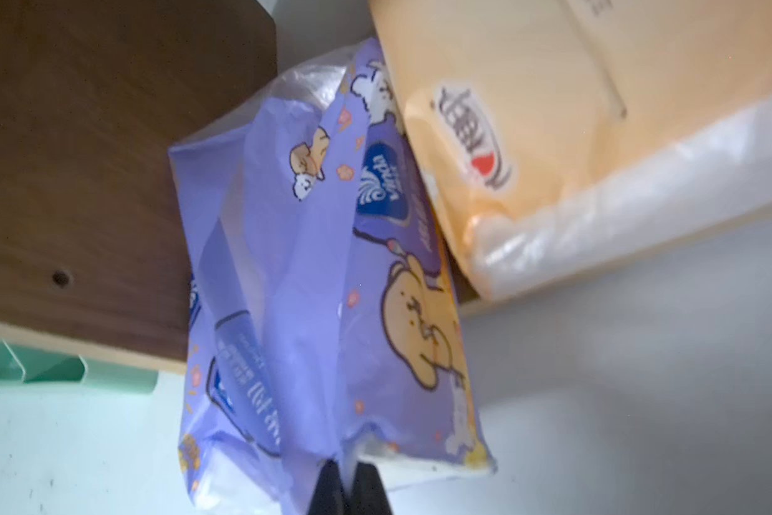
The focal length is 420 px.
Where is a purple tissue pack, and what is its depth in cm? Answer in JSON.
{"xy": [346, 346], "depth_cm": 9.5}
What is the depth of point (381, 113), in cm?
12.1
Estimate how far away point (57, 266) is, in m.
0.12
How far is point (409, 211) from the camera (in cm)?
11.2
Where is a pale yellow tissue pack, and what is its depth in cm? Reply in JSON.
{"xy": [654, 57], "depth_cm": 8.4}
